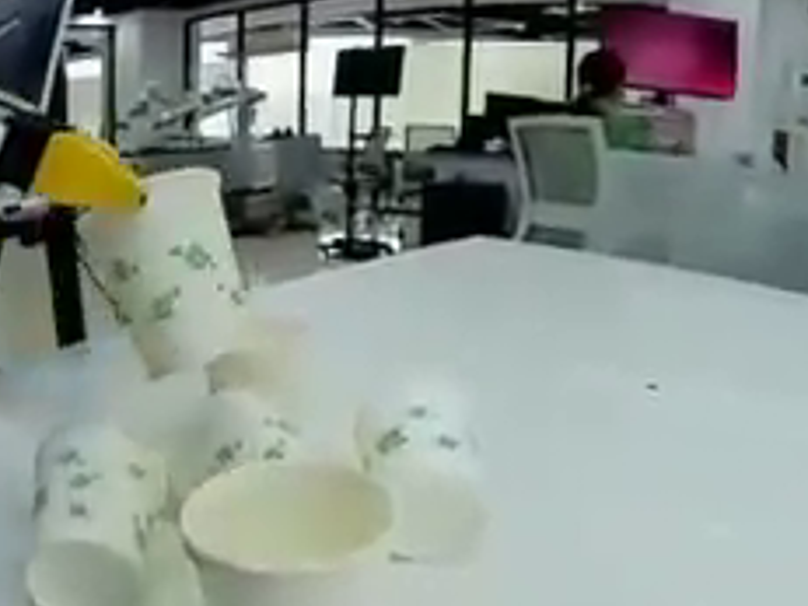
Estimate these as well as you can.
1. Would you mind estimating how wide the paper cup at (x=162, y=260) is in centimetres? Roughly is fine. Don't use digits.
six centimetres
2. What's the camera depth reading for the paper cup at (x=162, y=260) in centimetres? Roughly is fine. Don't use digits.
thirty centimetres
